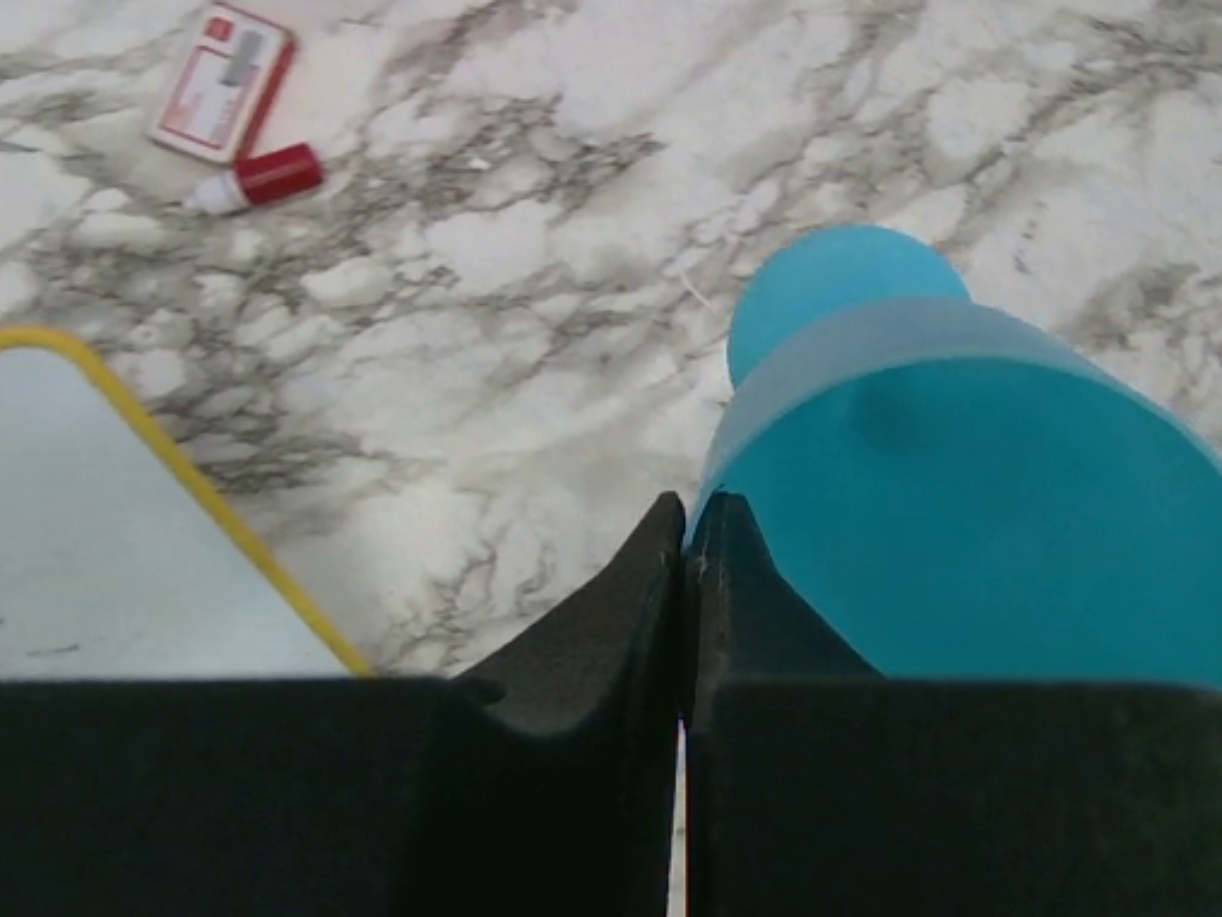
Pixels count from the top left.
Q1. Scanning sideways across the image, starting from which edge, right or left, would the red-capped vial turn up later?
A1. right

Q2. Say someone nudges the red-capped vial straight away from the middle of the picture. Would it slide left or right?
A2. left

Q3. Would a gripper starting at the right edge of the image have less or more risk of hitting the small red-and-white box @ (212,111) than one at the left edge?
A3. less

